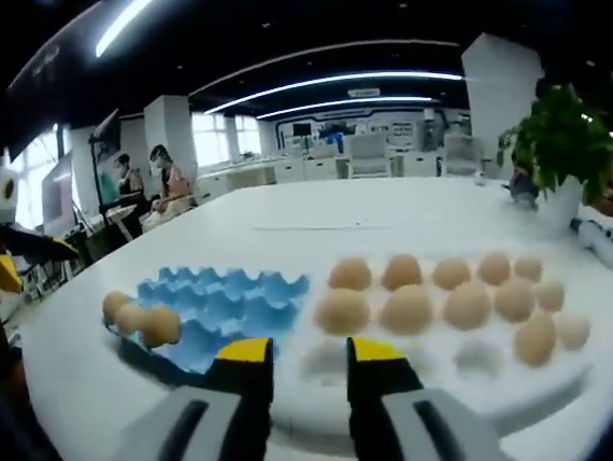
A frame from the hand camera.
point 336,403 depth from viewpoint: 0.10 m
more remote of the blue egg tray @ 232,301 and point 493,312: the blue egg tray @ 232,301
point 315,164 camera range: 2.55 m
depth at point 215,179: 3.09 m
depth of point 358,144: 2.29 m
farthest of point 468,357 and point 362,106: point 362,106
